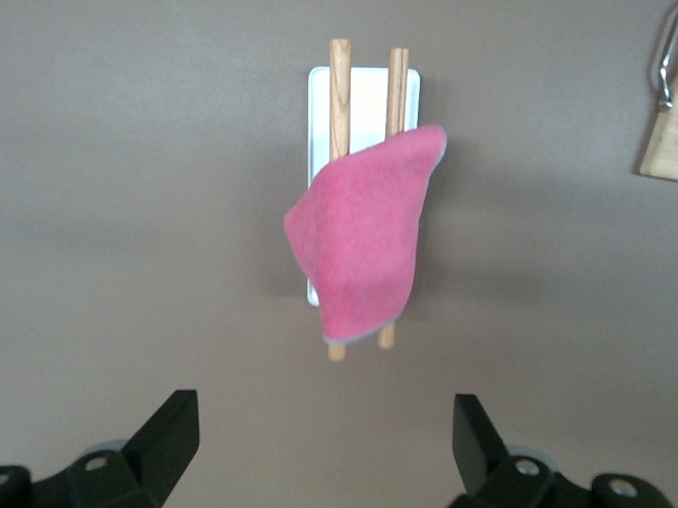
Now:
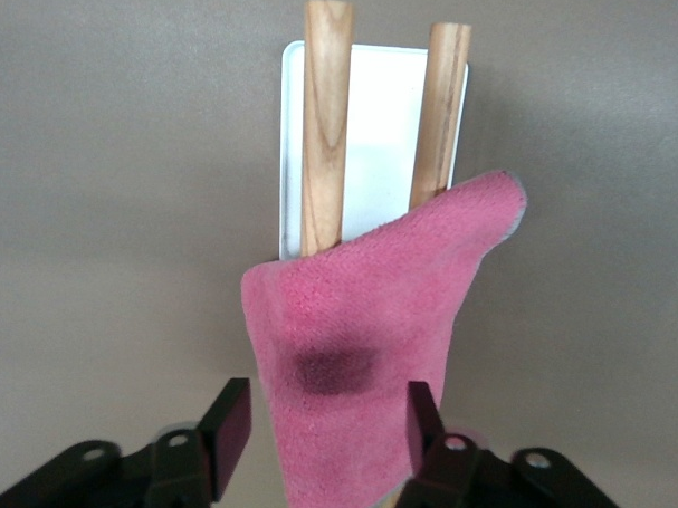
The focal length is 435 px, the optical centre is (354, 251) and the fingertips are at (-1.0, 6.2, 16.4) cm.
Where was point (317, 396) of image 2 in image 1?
[340, 238]
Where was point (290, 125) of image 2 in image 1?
[314, 118]
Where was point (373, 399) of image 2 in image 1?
[371, 248]
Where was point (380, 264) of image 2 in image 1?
[369, 162]
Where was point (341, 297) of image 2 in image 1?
[350, 180]
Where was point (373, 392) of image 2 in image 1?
[370, 243]
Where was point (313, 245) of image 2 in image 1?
[336, 154]
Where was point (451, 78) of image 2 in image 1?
[400, 74]
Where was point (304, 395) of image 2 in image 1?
[333, 237]
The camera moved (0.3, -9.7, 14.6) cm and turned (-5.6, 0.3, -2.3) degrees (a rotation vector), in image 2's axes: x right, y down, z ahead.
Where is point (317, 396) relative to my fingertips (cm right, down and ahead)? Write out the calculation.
Same point in image 1: (340, 238)
Lens distortion: small
Without the rotation = (340, 238) rotated by (5.6, -0.3, 2.3) degrees = (339, 195)
Parallax in y = 195 - 396 = -201 px
Pixels from centre = 195 - 251 = -56 px
Depth = (focal length · move down - pixels from centre · move ahead) / parallax = (435 · (-9.7) - (-56) · 14.6) / (-201) = (-4219.5 - (-817.6)) / (-201) = -3401.9 / (-201) = 16.9 cm
Right of the camera = (x - centre x) · depth / focal length = (317 - 354) · 16.9 / 435 = -1.4 cm
Down from the camera = (y - centre y) · depth / focal length = (396 - 251) · 16.9 / 435 = 5.6 cm
From the fingertips = (right, down, depth) - fingertips = (-1.4, 5.6, 16.9) - (-1.0, 6.2, 16.4) = (-0.4, -0.6, 0.5) cm
Between the fingers? maybe
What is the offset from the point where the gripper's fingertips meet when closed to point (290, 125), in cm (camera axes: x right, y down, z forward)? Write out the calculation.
Same point in image 1: (314, 118)
Lens distortion: small
Without the rotation = (314, 118) rotated by (5.6, -0.3, 2.3) degrees = (317, 68)
Parallax in y = 68 - 125 = -57 px
Pixels from centre = 68 - 251 = -183 px
Depth = (focal length · move down - pixels from centre · move ahead) / parallax = (435 · (-9.7) - (-183) · 14.6) / (-57) = (-4219.5 - (-2671.8)) / (-57) = -1547.7 / (-57) = 27.2 cm
Right of the camera = (x - centre x) · depth / focal length = (290 - 354) · 27.2 / 435 = -4.0 cm
Down from the camera = (y - centre y) · depth / focal length = (125 - 251) · 27.2 / 435 = -7.9 cm
From the fingertips = (right, down, depth) - fingertips = (-4.0, -7.9, 27.2) - (-1.0, 6.2, 16.4) = (-3.0, -14.1, 10.8) cm
Between the fingers? no
